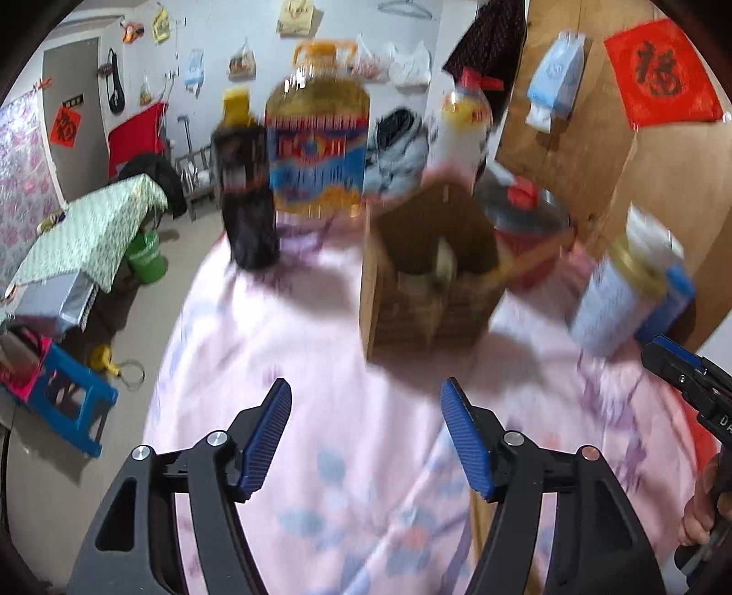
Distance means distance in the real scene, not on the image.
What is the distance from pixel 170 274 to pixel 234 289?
148.0cm

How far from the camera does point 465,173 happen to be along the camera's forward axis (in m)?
0.43

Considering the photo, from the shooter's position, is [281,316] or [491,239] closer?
[491,239]

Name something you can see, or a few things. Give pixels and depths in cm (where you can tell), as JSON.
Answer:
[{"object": "wooden utensil holder", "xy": [426, 275]}, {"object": "dark bottle", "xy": [247, 183], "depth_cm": 30.7}, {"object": "white bottle", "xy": [462, 128], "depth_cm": 36.3}, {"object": "pink flowered cloth", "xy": [320, 389], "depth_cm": 29.6}, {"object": "pale jar", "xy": [613, 298]}]

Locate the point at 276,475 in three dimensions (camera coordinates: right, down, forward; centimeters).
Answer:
(-8.8, 15.7, 22.7)

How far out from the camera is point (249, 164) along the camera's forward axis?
0.29 meters

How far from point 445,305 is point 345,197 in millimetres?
268

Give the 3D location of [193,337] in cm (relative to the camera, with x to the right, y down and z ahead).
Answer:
(-22.2, 3.3, 30.8)

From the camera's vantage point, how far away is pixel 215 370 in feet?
0.95

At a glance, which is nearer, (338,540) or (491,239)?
(338,540)

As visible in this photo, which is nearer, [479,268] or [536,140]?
[479,268]

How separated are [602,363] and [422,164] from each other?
33.41 inches

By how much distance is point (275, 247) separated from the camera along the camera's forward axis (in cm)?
40.9

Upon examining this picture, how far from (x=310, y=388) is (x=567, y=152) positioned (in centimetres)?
96.7

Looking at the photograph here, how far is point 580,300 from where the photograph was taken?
14.72 inches

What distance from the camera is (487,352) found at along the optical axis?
1.138ft

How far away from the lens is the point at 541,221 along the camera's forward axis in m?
0.34

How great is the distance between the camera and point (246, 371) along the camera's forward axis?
29.8 centimetres
